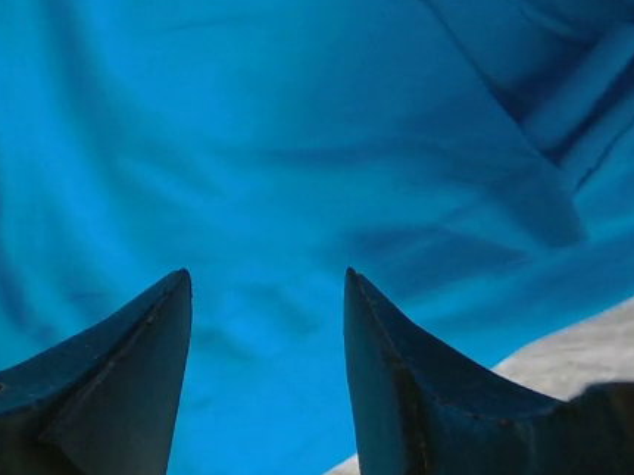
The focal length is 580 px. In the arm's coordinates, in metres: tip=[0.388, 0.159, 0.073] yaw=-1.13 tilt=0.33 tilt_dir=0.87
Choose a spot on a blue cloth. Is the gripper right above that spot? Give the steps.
Blue cloth: at (455, 81)
Going straight down, the gripper lands at: (295, 180)
Error right in the picture ~ 0.047 m
Error up in the picture ~ 0.037 m
Picture right, in the arm's axes = (cos(yaw), sin(yaw)) = (cos(-1.13), sin(-1.13)) = (0.427, -0.904)
Picture up, in the arm's axes = (-sin(yaw), cos(yaw)) = (0.904, 0.427)
Move = error right * picture right + error up * picture up = 0.047 * (0.427, -0.904) + 0.037 * (0.904, 0.427) = (0.054, -0.027) m
Target = tip + move = (0.388, 0.159) + (0.054, -0.027) = (0.442, 0.132) m
Distance to move = sqrt(0.054**2 + (-0.027)**2) = 0.060 m
Lined up (within 0.02 m)? 0.060 >= 0.02, so no
